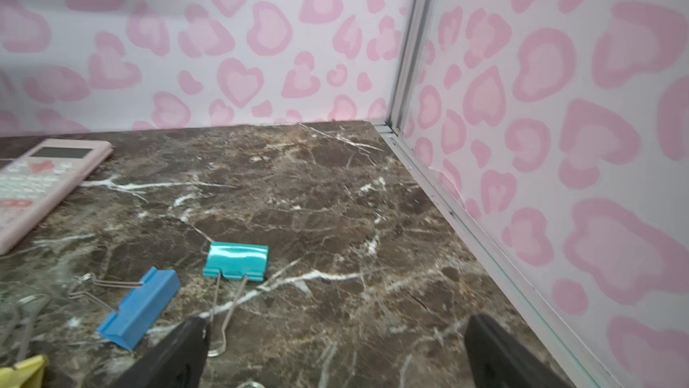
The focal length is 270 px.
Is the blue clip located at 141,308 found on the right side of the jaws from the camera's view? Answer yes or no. no
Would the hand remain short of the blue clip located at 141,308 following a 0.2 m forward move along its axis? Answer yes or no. no
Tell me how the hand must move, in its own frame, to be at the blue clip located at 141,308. left by 0.139 m; down by 0.076 m; forward by 0.071 m
